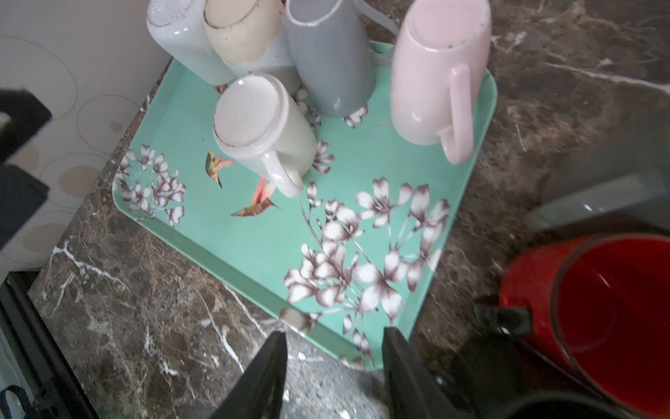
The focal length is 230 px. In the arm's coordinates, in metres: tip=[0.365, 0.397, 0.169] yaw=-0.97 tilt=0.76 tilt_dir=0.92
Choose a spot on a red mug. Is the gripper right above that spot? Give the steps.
Red mug: at (613, 311)
Going straight down, the gripper lands at: (375, 298)
Offset right in the image ≈ 0.184 m
Offset up in the image ≈ -0.005 m
Image right, in the arm's axes = (cos(yaw), sin(yaw)) = (cos(-0.97), sin(-0.97)) = (0.565, -0.825)
Image up, in the arm's axes = (-sin(yaw), cos(yaw)) = (0.825, 0.565)
Move = offset right · image right + offset up · image up = 0.184 · (0.565, -0.825) + (-0.005) · (0.825, 0.565) = (0.100, -0.155) m
Goal = tip + move = (0.365, 0.397) + (0.100, -0.155) = (0.465, 0.242) m
Length of the move = √(0.100² + (-0.155)²) = 0.184 m
Lined up (within 0.02 m)? 0.184 ≥ 0.02, so no
